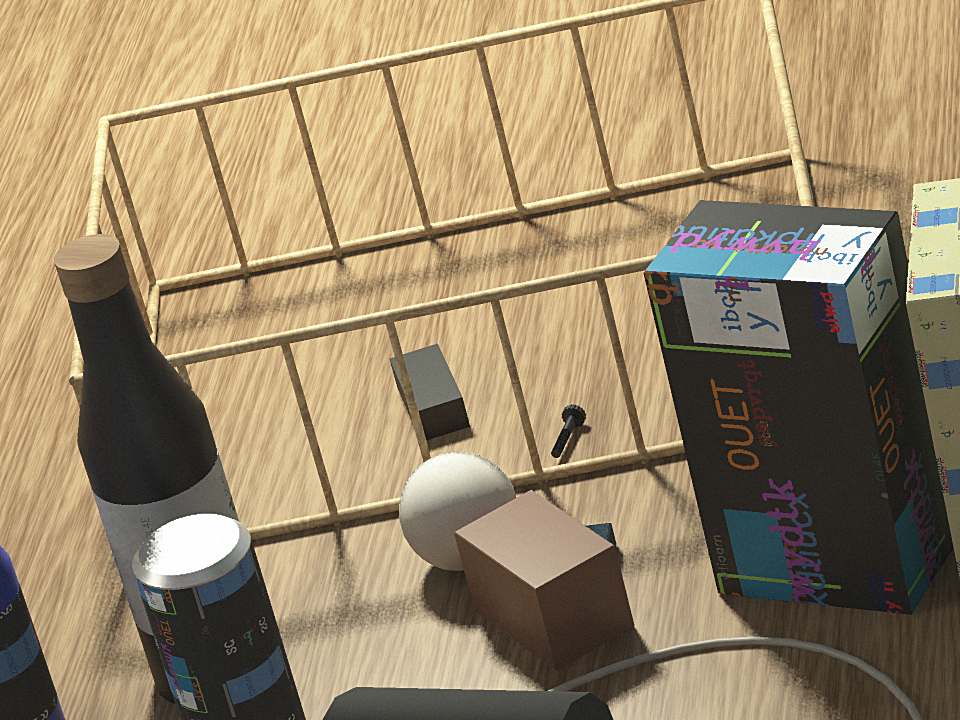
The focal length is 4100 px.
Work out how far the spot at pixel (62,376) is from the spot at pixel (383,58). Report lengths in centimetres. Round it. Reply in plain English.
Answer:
Close to 24 cm.
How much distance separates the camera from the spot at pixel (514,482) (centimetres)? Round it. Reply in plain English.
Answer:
Somewhere near 200 cm.
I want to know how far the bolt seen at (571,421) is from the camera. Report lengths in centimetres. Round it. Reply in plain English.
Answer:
About 203 cm from the camera.
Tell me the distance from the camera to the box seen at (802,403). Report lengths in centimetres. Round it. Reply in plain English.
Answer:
It's 180 cm away.
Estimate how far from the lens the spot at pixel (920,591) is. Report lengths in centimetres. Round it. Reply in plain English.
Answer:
Depth: 185 cm.
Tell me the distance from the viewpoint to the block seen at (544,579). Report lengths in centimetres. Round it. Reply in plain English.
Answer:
185 cm from the camera.
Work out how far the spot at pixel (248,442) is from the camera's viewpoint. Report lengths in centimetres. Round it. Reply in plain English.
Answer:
It's about 210 cm away.
